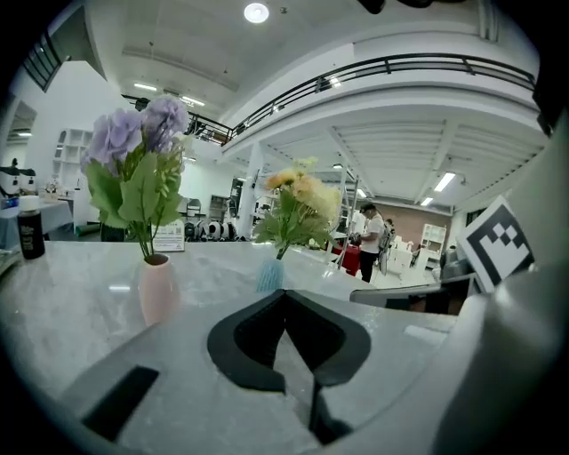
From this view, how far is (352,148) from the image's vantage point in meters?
2.69

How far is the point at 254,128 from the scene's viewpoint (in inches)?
107.26

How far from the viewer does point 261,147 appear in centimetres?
284.9

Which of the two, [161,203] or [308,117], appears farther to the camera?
[308,117]

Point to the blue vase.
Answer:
(269, 273)

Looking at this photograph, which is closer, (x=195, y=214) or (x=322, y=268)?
(x=322, y=268)

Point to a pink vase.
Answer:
[159,285]

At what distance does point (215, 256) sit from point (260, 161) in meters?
2.90

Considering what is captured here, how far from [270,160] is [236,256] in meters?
4.67

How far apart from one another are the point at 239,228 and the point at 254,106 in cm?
503.5

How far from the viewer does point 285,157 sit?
12.897 ft

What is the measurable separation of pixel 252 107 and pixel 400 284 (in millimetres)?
7848

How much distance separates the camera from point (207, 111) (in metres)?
5.34

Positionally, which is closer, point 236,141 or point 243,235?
point 243,235

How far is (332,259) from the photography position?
1.90m

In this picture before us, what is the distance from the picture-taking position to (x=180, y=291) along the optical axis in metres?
0.23

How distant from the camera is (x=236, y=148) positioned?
3558 mm

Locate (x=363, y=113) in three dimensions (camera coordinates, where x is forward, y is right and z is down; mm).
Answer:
(1286, 1005, -1419)

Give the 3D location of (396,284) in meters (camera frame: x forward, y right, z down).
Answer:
(2.646, 2.840, 1.554)

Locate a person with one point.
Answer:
(369, 239)
